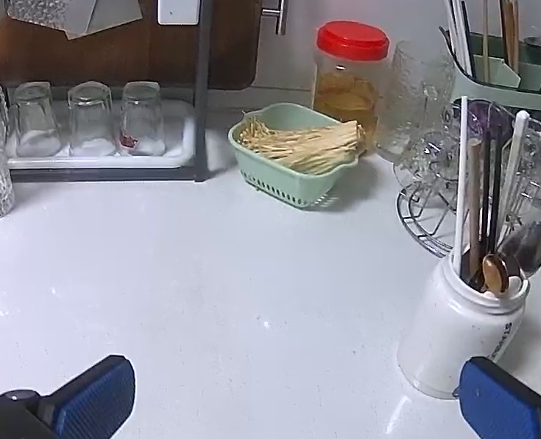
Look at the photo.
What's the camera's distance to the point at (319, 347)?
It's 49 centimetres away.
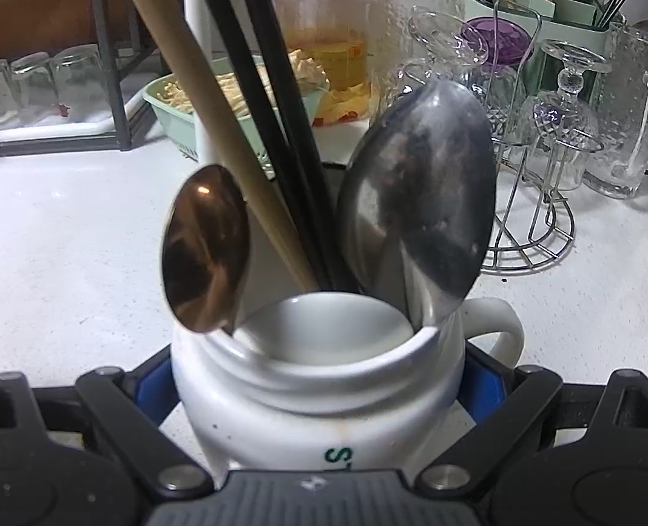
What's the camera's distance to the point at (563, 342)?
It's 24 centimetres away.
